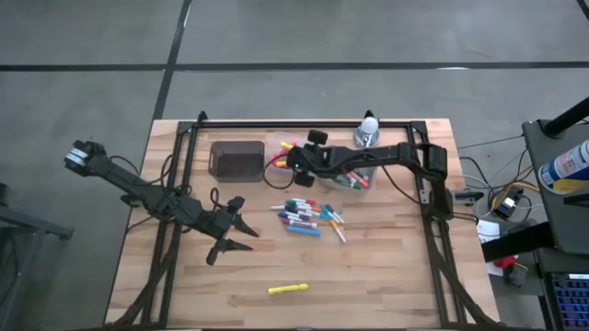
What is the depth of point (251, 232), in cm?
77.7
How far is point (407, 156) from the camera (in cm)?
69.5
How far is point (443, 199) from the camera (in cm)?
86.7
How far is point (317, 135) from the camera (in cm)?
93.6
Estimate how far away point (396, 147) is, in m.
0.719
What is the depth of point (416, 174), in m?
0.715
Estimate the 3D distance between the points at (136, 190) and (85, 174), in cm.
14.0
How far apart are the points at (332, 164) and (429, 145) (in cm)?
24.4
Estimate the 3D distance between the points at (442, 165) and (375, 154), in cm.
15.6
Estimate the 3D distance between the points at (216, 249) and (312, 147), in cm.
44.0
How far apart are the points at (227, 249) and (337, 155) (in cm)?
38.3
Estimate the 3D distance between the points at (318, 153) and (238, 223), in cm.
29.3
